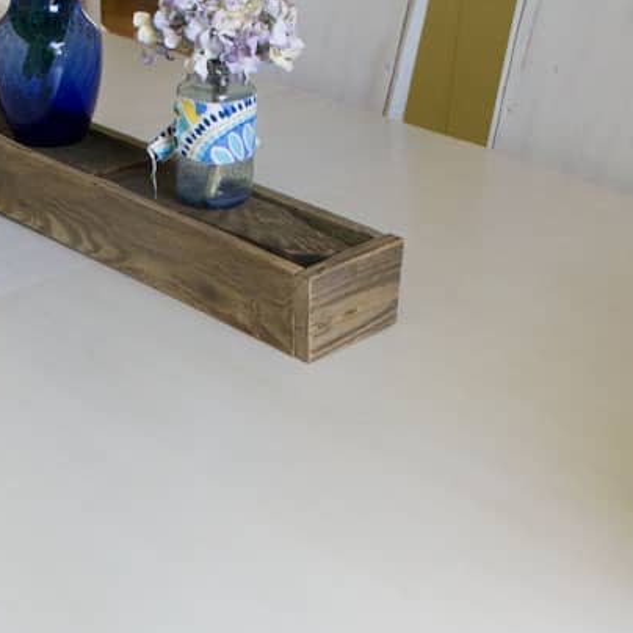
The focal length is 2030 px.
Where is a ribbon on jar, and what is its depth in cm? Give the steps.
Location: (207, 133)
Edge pixels: (148, 154), (256, 116)
Size in the image = √((256 - 148)² + (154 - 116)²) = 114 px
Actual size ≈ 11.1 cm
Depth = focal length · actual size / size in the image = 2030 · 11.1 / 114 = 197.7 cm
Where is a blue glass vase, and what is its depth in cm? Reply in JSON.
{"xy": [47, 58], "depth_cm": 208.7}
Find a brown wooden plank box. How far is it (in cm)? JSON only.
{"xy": [122, 215], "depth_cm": 202.2}
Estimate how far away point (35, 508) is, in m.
1.701
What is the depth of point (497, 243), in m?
2.120
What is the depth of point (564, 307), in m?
1.994
